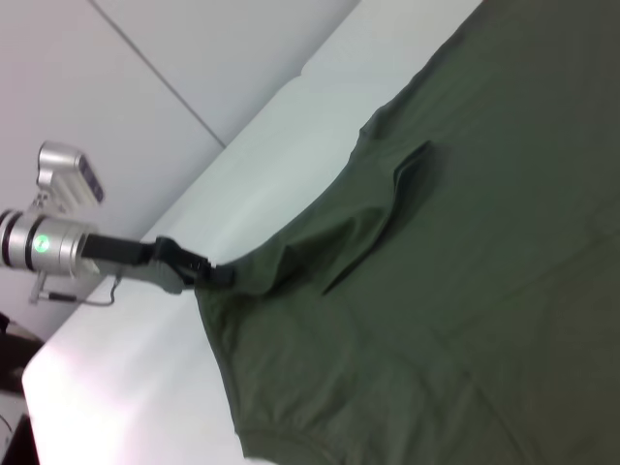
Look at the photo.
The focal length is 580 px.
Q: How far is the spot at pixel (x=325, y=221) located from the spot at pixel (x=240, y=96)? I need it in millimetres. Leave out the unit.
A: 439
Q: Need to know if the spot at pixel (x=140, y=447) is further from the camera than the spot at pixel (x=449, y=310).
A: Yes
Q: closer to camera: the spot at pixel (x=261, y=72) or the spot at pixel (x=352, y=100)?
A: spot at pixel (x=352, y=100)
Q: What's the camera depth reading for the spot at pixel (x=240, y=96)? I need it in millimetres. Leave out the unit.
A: 931
